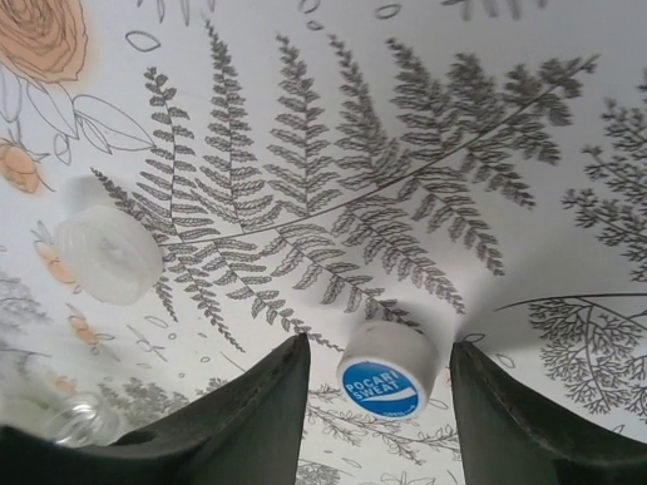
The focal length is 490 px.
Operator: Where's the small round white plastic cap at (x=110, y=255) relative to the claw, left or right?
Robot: left
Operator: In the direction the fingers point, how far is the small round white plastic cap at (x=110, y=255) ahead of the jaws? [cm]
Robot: 3.6
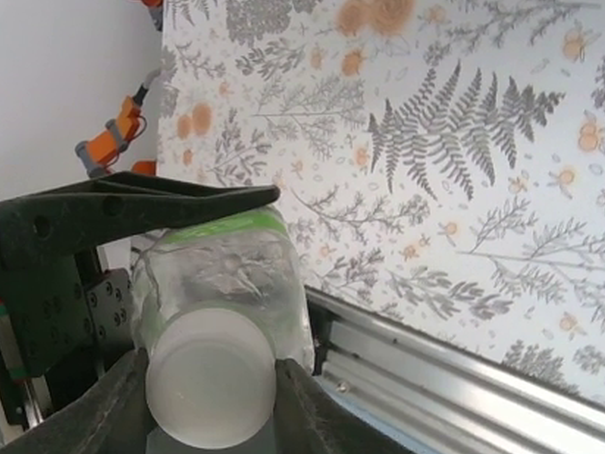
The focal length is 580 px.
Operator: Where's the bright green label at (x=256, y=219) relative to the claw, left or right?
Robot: right
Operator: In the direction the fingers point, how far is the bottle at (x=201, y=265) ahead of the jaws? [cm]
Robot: 4.4
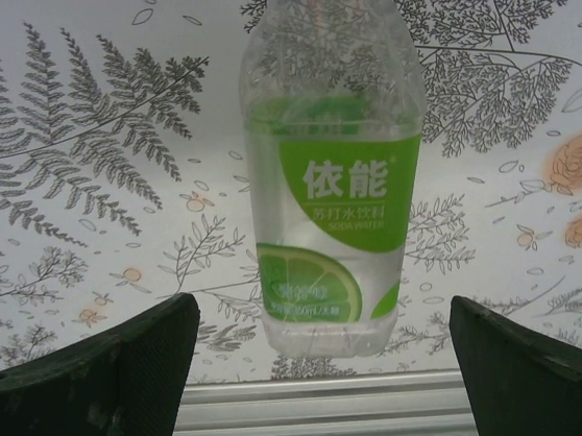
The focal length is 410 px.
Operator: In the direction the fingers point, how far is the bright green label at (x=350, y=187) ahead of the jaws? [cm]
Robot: 1.5
